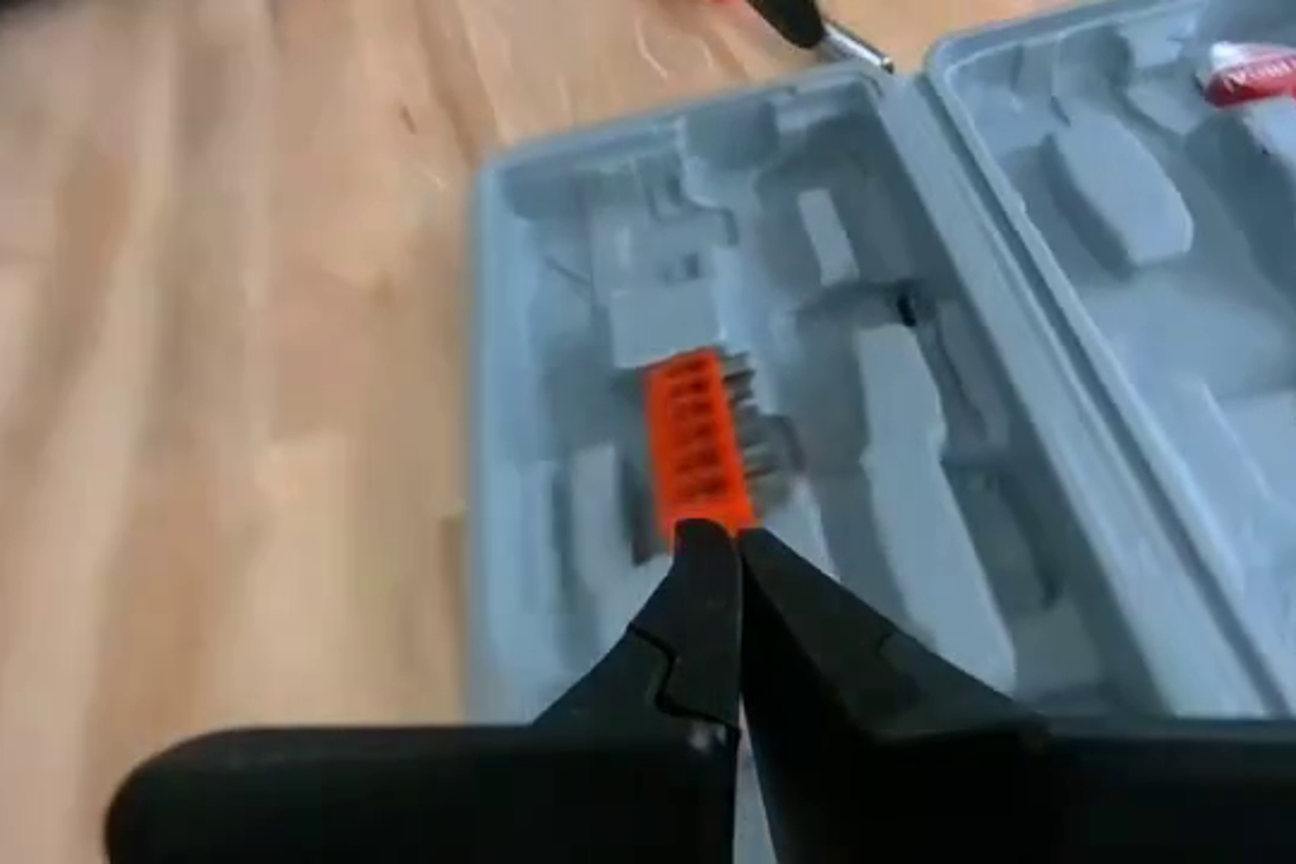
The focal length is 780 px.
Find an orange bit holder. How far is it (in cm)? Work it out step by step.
Pixel: (692, 421)
Endpoints: (651, 455), (736, 438)
Apparent span = √((736 − 651)² + (455 − 438)²) = 87 px
True span ≈ 1.9 cm
Distance = focal length × true span / apparent span = 780 × 1.9 / 87 = 17.0 cm
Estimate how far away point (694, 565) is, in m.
0.091
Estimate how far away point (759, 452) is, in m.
0.176
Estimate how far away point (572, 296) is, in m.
0.224
